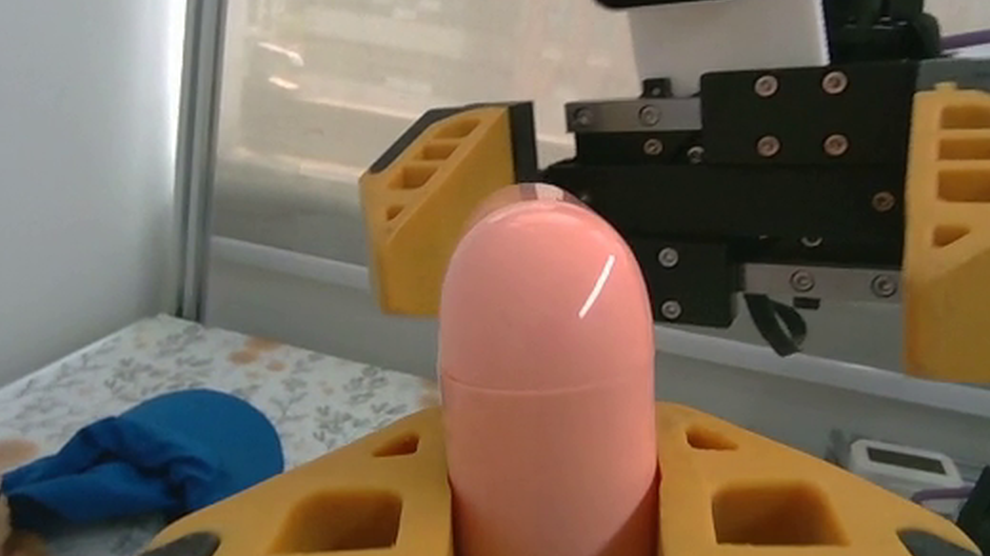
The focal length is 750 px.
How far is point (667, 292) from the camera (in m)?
0.20
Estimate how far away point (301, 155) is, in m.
0.88
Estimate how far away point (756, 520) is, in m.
0.07
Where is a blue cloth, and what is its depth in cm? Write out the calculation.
Location: (195, 446)
Endpoints: (120, 416), (159, 513)
Apparent span = √((159 - 120)² + (513 - 416)²) = 105 px
Actual span ≈ 7.0 cm
Depth = focal length × actual span / apparent span = 750 × 7.0 / 105 = 50.0 cm
